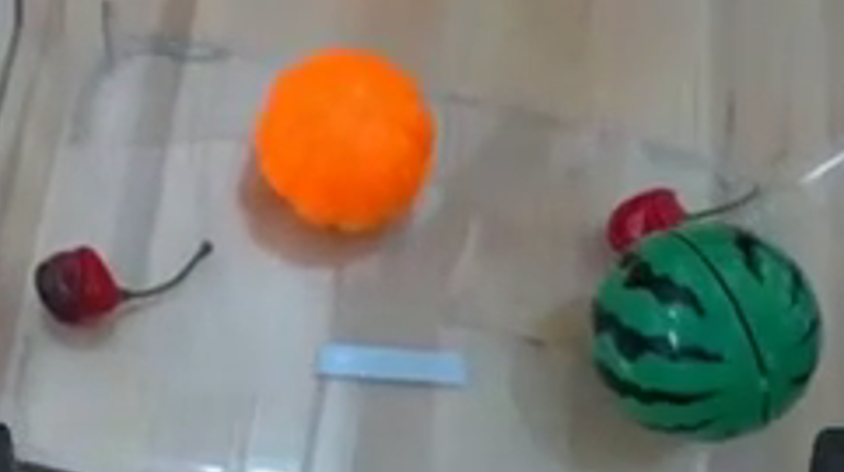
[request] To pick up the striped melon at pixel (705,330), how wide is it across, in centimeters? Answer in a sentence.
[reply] The estimated width of the striped melon at pixel (705,330) is 6.1 centimeters.
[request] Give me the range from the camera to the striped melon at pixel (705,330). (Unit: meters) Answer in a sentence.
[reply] The distance between the lens and the striped melon at pixel (705,330) is 0.301 meters.
